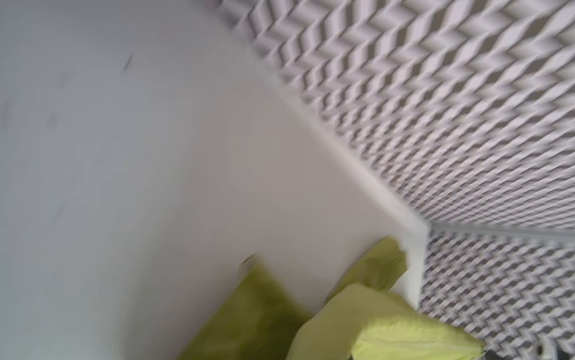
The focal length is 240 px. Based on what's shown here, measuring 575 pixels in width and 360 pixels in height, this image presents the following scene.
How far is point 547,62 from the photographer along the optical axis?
254 mm

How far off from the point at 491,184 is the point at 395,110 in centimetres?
29.5

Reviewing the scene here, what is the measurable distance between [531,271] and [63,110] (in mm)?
961

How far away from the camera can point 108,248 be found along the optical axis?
25.5cm

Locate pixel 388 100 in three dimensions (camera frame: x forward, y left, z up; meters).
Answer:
(0.386, -0.166, 0.119)

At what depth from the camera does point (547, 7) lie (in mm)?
219

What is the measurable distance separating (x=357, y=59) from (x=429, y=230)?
0.666 meters

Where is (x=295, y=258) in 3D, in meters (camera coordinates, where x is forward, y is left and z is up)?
(0.402, -0.017, -0.125)

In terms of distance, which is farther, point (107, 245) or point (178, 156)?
point (178, 156)

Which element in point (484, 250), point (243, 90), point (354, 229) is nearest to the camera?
point (243, 90)

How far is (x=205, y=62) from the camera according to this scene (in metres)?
0.352

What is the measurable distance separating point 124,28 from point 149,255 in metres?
0.219

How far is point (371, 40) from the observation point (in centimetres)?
31.6

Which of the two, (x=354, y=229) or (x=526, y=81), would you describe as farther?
(x=354, y=229)

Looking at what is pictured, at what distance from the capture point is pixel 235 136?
36.7 centimetres

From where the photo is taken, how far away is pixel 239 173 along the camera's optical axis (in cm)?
36.3

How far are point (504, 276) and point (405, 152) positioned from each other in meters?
0.506

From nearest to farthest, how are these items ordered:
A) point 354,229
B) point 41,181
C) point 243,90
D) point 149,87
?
point 41,181 < point 149,87 < point 243,90 < point 354,229

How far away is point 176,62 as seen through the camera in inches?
12.87

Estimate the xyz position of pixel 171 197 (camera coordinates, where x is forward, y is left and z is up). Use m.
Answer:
(0.297, 0.128, -0.022)

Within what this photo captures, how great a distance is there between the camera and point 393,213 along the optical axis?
2.120 feet

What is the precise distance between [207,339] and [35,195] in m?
0.200
